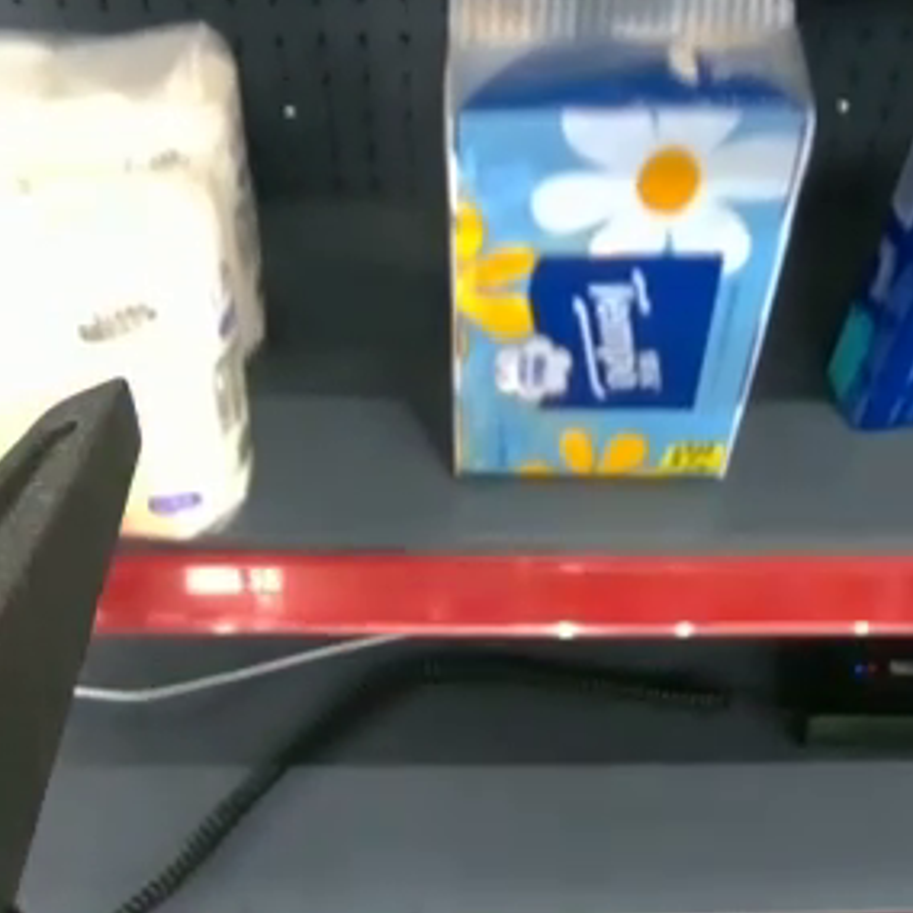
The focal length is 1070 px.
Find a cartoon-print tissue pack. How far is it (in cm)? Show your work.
Position in the image: (631, 101)
Edge pixels: (451, 175), (798, 175)
Span in pixels = 798 − 451 = 347 px
Physical span ≈ 13.1 cm
Distance = focal length × physical span ÷ span in pixels = 1070 × 13.1 ÷ 347 = 40.4 cm
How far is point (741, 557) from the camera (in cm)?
49.6
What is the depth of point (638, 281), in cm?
43.4
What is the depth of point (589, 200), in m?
0.41
